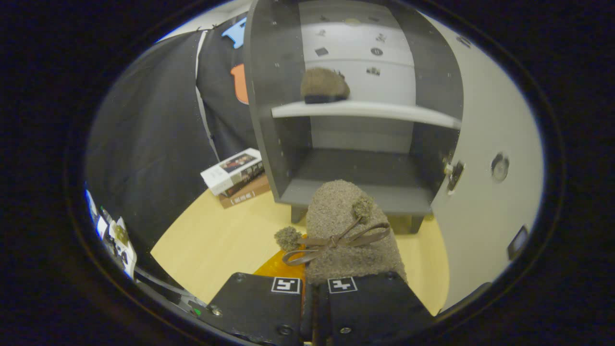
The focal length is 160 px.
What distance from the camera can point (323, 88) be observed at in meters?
0.249

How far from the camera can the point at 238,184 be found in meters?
0.517

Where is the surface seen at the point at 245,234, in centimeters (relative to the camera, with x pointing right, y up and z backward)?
(-19.8, -20.6, -40.0)

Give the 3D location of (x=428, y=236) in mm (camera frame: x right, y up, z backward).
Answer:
(350, -212, -327)

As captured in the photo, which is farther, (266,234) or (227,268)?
(266,234)

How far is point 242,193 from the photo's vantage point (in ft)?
1.727

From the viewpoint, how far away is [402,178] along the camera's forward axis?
0.379 metres

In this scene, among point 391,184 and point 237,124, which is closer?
point 391,184

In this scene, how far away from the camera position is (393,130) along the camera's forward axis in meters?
0.455

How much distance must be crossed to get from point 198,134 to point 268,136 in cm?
80.2

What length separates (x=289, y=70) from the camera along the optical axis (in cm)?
29.8

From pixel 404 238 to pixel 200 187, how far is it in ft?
3.747

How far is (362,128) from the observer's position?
487 millimetres

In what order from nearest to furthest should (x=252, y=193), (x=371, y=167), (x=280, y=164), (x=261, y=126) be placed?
(x=261, y=126) < (x=280, y=164) < (x=371, y=167) < (x=252, y=193)

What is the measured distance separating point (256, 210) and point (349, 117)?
0.481m

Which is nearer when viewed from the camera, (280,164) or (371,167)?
(280,164)

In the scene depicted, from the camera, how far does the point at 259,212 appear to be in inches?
19.52

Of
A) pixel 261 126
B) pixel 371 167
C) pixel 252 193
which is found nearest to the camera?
pixel 261 126

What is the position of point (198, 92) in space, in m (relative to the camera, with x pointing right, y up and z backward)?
(-0.722, 0.597, -0.625)

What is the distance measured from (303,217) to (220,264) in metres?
0.307

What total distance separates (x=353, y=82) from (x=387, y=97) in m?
0.115

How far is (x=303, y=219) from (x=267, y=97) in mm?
392

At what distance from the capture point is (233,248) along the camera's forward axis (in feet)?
1.134
